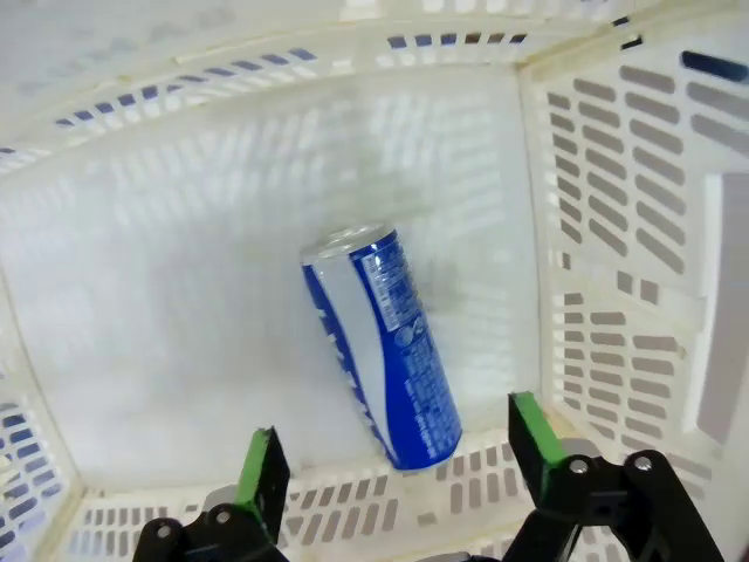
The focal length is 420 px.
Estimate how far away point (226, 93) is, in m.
0.187
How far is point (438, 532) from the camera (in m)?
0.206
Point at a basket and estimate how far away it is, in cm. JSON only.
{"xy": [550, 149], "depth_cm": 20.4}
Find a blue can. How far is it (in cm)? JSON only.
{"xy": [357, 278], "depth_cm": 19.8}
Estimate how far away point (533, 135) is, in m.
0.216
